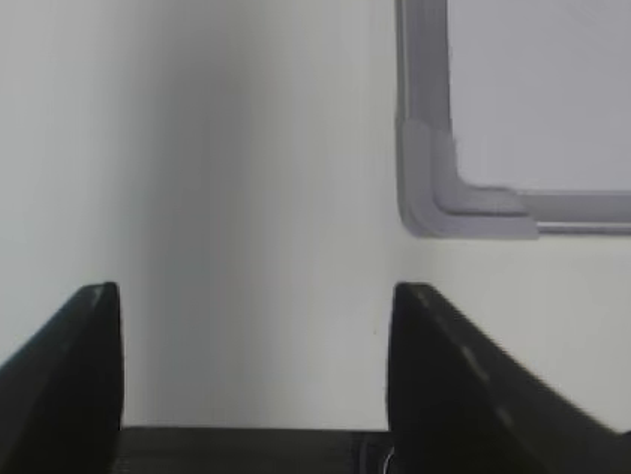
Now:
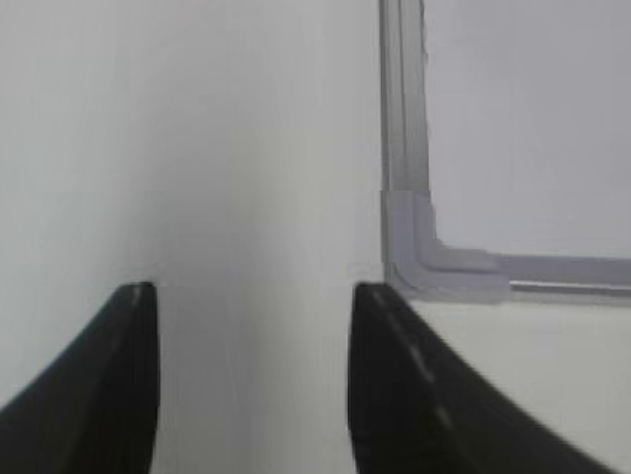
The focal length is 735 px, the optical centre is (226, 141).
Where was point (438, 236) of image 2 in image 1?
[459, 172]
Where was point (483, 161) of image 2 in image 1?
[511, 85]
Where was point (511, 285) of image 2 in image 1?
[539, 228]
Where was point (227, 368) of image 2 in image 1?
[239, 320]
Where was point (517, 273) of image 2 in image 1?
[544, 214]
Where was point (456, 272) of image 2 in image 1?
[478, 215]
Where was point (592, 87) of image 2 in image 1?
out of view
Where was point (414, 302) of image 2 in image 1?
[432, 243]
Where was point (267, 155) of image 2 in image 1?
[271, 87]
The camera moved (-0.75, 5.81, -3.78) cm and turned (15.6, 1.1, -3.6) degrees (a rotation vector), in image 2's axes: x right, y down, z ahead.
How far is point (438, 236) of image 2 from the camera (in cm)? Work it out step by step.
In image 1: (459, 172)
Lens distortion: small
With the camera's turn undone = (459, 172) rotated by (-15.6, -1.1, 3.6) degrees = (446, 394)
Parallax in y = 394 − 236 = 158 px
Pixels from centre = 394 − 141 = 253 px
Depth = (focal length × move down − pixels from centre × move ahead) / parallax = (735 × 5.81 − 253 × (-3.78)) / 158 = (4270.35 − (-956.34)) / 158 = 5226.69 / 158 = 33.1 cm
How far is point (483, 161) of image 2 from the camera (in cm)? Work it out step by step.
In image 1: (511, 85)
Lens distortion: small
With the camera's turn undone = (511, 85) rotated by (-15.6, -1.1, 3.6) degrees = (497, 305)
Parallax in y = 305 − 161 = 144 px
Pixels from centre = 305 − 141 = 164 px
Depth = (focal length × move down − pixels from centre × move ahead) / parallax = (735 × 5.81 − 164 × (-3.78)) / 144 = (4270.35 − (-619.92)) / 144 = 4890.27 / 144 = 34.0 cm
